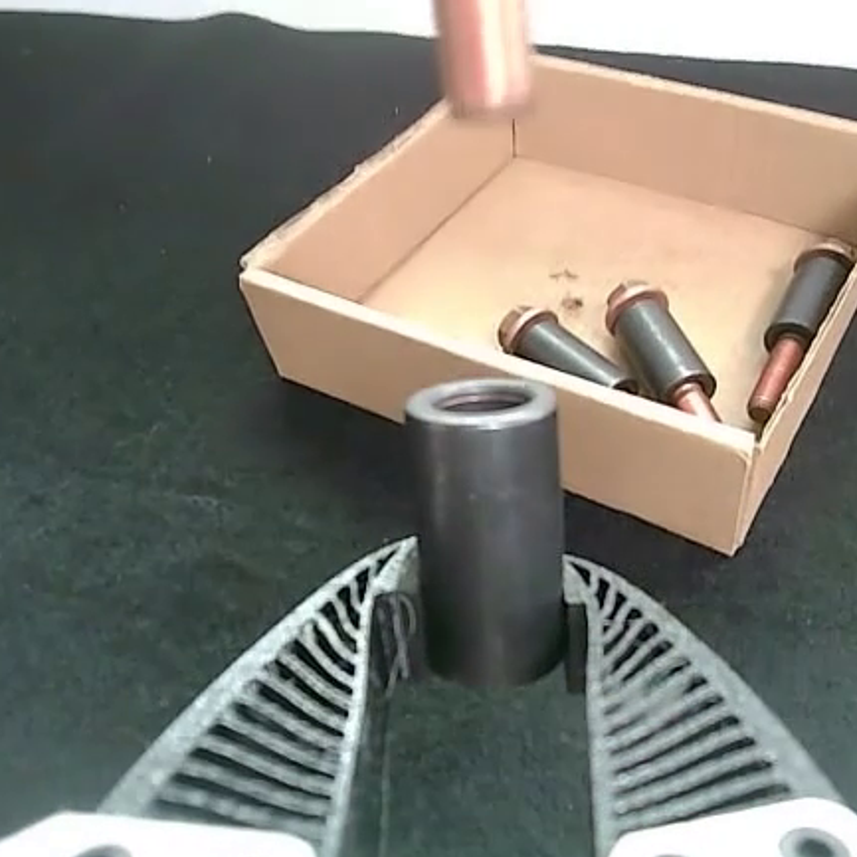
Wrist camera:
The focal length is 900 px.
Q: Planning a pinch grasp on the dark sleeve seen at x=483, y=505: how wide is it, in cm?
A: I'd put it at 1.9 cm.
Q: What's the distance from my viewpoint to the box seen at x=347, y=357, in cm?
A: 26.5 cm, roughly.
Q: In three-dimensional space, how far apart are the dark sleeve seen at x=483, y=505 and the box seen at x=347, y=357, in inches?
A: They're about 6.4 in apart.
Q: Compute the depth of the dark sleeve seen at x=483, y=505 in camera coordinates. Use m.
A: 0.112 m, roughly.
